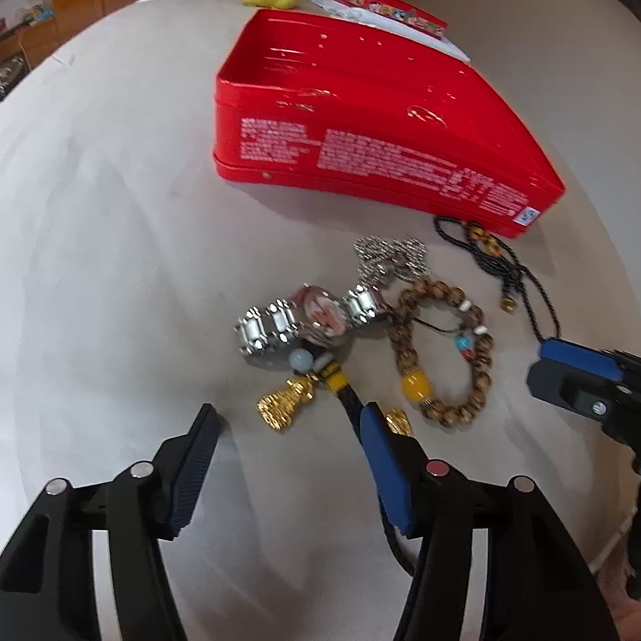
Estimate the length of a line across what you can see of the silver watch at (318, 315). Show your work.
True size ≈ 7.0 cm
Opposite edges: (236, 324), (387, 308)
Size in the image = √((387 − 236)² + (324 − 308)²) = 152 px
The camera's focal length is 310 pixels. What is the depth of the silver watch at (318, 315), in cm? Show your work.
Distance from the camera = focal length × true size ÷ size in the image = 310 × 7.0 ÷ 152 = 14.3 cm
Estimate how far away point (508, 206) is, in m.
0.166
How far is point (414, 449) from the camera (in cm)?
8.5
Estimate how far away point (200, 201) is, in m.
0.160
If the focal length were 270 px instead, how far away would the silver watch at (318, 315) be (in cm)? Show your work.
Distance from the camera = focal length × true size ÷ size in the image = 270 × 7.0 ÷ 152 = 12.4 cm
